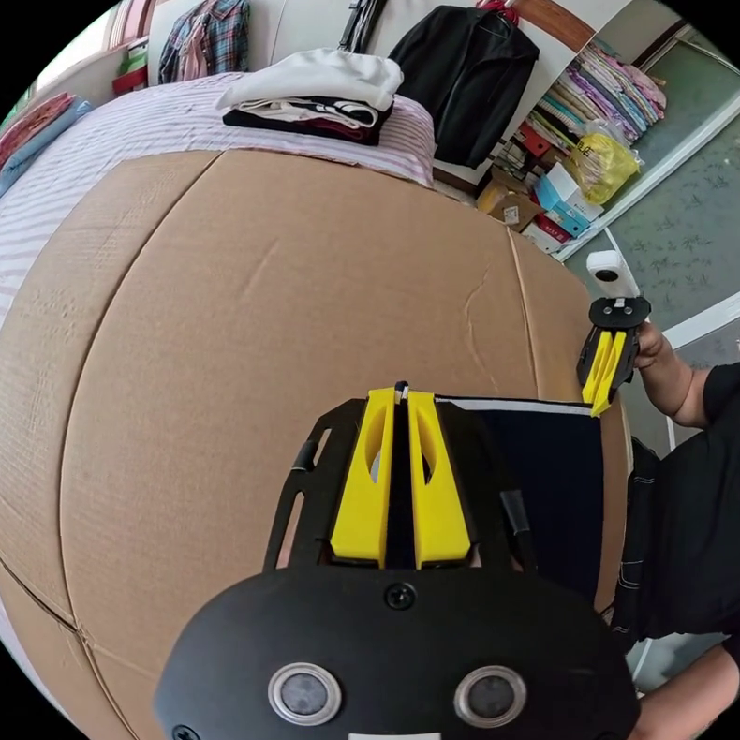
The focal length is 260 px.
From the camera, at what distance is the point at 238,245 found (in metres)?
0.419

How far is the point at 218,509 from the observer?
26.7cm

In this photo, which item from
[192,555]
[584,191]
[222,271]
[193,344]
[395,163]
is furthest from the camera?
[584,191]

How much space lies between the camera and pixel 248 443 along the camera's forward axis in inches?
12.07

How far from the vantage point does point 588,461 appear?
40.5cm

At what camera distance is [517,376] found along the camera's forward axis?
439 mm

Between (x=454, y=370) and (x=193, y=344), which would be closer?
(x=193, y=344)

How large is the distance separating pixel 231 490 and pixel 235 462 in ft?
0.116

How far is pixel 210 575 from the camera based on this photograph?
0.763ft

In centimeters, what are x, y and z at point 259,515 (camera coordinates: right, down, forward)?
(-14.0, 17.3, 27.6)

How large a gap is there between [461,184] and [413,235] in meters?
2.661

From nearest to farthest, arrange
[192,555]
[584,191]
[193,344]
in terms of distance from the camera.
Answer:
1. [192,555]
2. [193,344]
3. [584,191]

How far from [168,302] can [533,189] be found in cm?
351.8

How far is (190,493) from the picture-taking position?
265mm

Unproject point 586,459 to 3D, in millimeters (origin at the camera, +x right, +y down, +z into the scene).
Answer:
(446, 178, 405)

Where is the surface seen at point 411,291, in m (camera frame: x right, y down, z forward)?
(0.071, -0.138, 0.449)

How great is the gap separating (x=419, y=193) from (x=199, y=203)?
1.684ft

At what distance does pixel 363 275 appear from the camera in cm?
43.9

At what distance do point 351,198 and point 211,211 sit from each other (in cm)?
29.9

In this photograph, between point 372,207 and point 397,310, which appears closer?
point 397,310

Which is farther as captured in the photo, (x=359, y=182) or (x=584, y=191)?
(x=584, y=191)

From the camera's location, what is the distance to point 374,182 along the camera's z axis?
55.9 cm

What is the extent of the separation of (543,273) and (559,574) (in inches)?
29.13
